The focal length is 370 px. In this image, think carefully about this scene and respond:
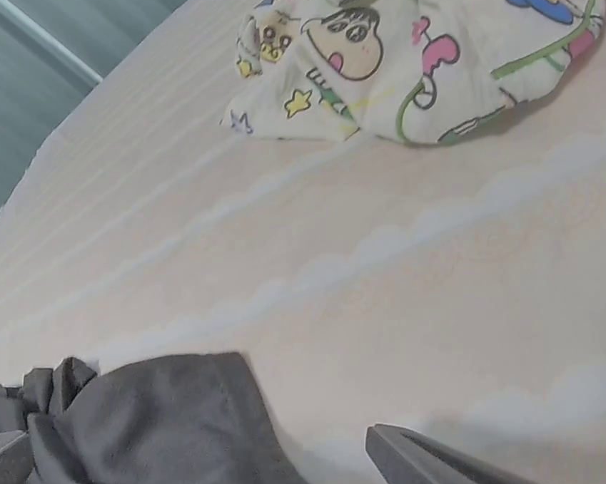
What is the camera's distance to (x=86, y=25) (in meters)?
1.213

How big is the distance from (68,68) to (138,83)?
1061 mm

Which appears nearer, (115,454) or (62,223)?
(115,454)

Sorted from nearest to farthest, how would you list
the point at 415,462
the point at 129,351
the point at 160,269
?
the point at 415,462, the point at 129,351, the point at 160,269

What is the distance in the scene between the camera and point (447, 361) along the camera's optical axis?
12.3 centimetres

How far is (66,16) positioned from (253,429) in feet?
5.592

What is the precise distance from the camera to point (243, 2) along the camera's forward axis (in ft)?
1.745

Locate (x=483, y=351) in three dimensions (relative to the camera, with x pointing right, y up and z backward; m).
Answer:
(0.061, -0.035, -0.119)

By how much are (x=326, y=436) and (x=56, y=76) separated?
1.844 metres

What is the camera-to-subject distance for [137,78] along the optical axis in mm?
711

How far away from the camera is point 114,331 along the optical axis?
0.233 metres

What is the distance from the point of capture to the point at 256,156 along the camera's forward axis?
9.98 inches

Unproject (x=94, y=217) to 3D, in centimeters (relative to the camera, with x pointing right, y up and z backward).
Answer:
(-23.9, 3.0, -38.3)

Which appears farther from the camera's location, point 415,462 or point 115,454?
point 115,454

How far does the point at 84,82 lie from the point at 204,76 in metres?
1.401

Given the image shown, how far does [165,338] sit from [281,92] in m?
0.175

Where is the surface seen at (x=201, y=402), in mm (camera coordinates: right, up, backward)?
(-39, -67, -142)

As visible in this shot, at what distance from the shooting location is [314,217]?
19.3cm

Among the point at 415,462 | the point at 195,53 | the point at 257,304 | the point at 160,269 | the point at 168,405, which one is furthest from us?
the point at 195,53

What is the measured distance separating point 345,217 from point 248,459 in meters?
0.115

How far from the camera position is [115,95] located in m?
0.752

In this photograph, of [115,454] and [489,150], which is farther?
[489,150]

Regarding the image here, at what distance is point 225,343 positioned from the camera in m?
0.178
